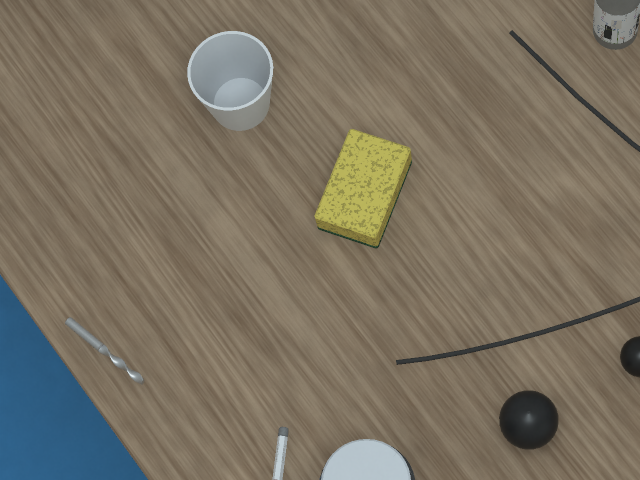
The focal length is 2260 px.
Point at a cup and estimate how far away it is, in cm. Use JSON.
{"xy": [232, 78], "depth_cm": 232.6}
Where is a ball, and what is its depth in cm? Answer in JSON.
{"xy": [528, 420], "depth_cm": 212.7}
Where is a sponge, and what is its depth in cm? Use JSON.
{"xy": [363, 188], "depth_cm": 224.0}
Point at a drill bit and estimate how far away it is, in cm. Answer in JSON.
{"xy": [102, 349], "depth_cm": 223.9}
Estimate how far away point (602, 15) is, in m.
2.242
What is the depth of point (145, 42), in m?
2.354
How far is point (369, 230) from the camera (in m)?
2.225
